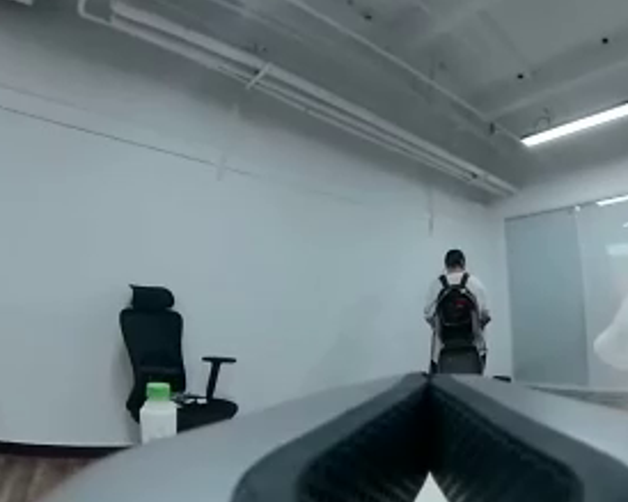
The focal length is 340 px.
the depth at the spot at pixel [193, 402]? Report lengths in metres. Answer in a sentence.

In camera coordinates, the spot at pixel [193, 402] has a depth of 2.331 metres.

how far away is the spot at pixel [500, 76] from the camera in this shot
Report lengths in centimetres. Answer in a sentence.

In this image, the depth of the spot at pixel [500, 76] is roughly 343.9 centimetres.

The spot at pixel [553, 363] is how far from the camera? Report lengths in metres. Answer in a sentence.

Measured from the camera, the spot at pixel [553, 363] is 3.791 metres away.

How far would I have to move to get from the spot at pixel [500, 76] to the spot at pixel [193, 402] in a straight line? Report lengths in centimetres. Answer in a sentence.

A straight line from the spot at pixel [500, 76] to the spot at pixel [193, 402] would be 448.7 centimetres long.

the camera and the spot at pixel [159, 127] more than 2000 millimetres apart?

yes

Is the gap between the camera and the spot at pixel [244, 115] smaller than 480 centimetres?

yes

